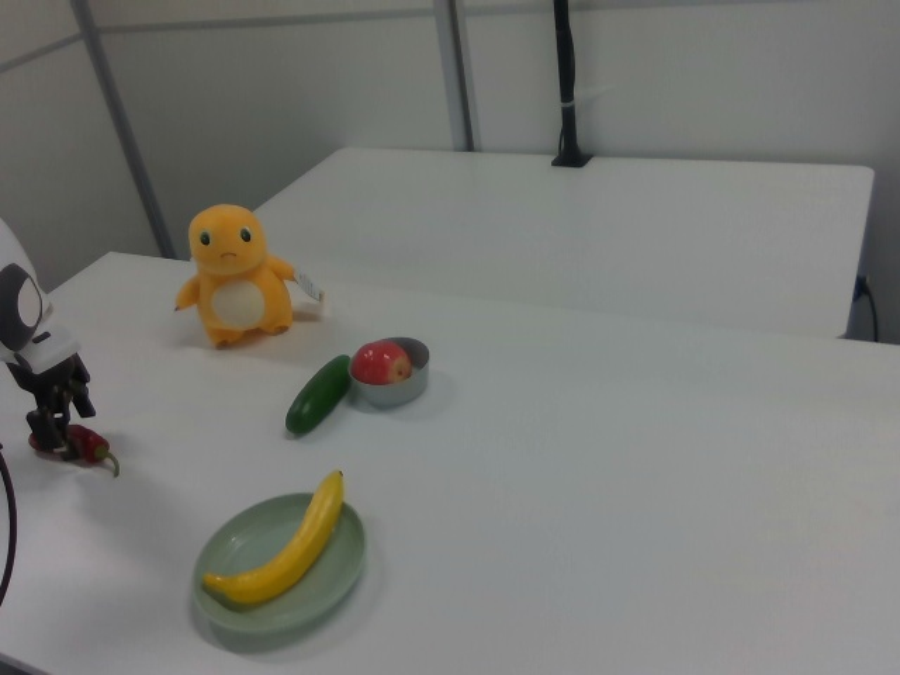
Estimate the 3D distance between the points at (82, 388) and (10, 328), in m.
0.261
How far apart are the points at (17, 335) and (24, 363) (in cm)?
9.7
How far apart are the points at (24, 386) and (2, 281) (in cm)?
20.0
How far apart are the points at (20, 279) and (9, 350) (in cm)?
8.4
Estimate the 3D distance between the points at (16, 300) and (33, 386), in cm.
18.8
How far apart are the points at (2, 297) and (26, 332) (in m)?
0.050
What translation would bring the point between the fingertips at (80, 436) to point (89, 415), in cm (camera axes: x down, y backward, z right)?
-2.7, -3.2, -0.2
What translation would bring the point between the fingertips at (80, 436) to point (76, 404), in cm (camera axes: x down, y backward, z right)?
-4.5, -1.8, -1.4
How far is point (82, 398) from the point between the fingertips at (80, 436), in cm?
5.5
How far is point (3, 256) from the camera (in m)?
0.996
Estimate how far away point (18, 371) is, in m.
1.093
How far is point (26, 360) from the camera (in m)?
1.039
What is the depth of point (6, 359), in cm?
107.3
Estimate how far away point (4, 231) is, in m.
1.011
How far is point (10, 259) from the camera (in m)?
1.008
